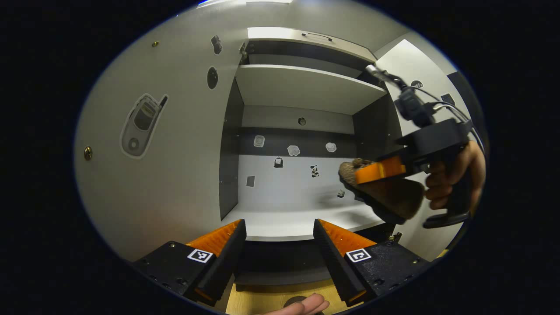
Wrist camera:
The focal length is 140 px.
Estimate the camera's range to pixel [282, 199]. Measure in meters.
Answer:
0.509 meters
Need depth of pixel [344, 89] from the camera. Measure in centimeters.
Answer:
35.8 centimeters
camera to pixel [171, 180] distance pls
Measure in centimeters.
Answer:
9.8 centimeters
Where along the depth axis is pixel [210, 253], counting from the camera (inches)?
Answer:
2.6 inches
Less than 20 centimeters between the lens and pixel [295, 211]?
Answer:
No
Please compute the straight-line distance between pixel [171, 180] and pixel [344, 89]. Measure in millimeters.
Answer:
489 millimeters
